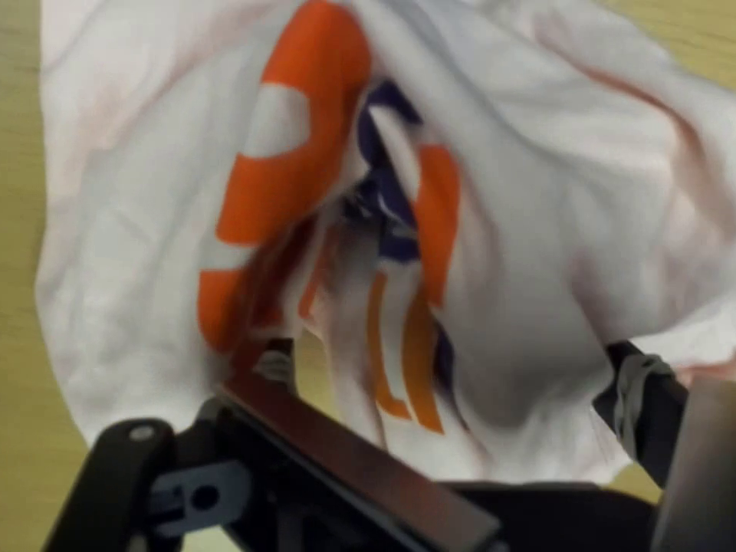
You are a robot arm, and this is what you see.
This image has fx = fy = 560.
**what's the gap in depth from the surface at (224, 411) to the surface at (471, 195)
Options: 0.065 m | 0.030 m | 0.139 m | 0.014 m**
0.030 m

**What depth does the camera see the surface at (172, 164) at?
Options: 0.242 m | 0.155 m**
0.155 m

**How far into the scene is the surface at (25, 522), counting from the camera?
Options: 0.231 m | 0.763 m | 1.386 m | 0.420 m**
0.231 m

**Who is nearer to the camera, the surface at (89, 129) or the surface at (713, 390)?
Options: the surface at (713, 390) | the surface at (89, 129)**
the surface at (713, 390)

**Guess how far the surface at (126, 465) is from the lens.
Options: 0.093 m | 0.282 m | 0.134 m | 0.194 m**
0.093 m

